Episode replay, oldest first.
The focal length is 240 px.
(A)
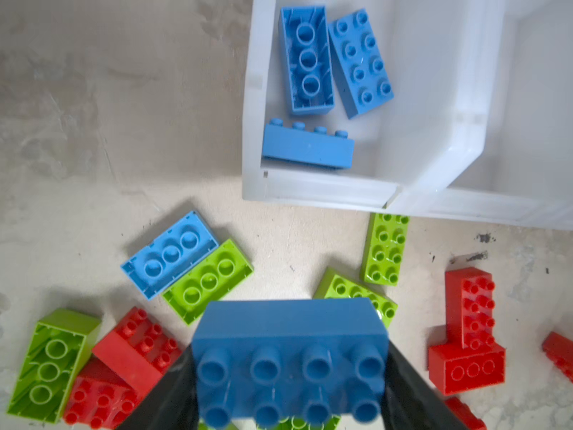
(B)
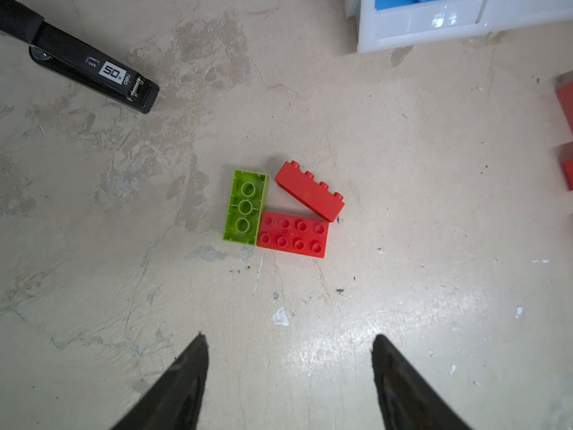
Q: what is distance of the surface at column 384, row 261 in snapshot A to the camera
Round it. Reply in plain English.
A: Approximately 8 in.
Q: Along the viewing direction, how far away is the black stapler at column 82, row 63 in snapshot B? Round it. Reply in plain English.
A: About 9 in.
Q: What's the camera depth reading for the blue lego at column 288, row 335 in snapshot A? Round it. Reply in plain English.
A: 3 in.
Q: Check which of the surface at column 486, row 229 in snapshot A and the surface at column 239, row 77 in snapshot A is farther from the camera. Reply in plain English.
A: The surface at column 486, row 229 in snapshot A sits farther back.
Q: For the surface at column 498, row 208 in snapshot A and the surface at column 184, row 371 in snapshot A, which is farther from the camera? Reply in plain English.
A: The surface at column 498, row 208 in snapshot A is deeper.
